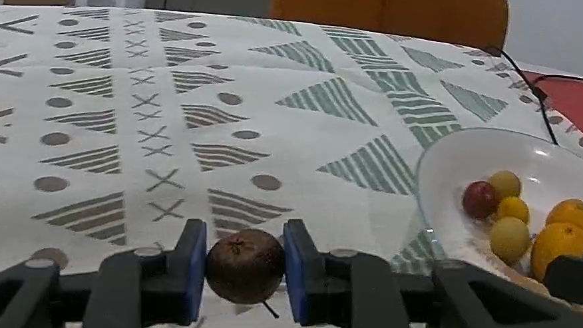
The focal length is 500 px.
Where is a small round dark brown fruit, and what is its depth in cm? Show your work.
Location: (246, 262)
Edges: (245, 229), (245, 304)
Size in the image = 304 − 229 = 75 px
True size ≈ 2.0 cm
Distance = focal length × true size ÷ size in the image = 500 × 2.0 ÷ 75 = 13.3 cm
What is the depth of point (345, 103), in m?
0.393
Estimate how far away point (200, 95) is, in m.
0.365
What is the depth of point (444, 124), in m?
0.395
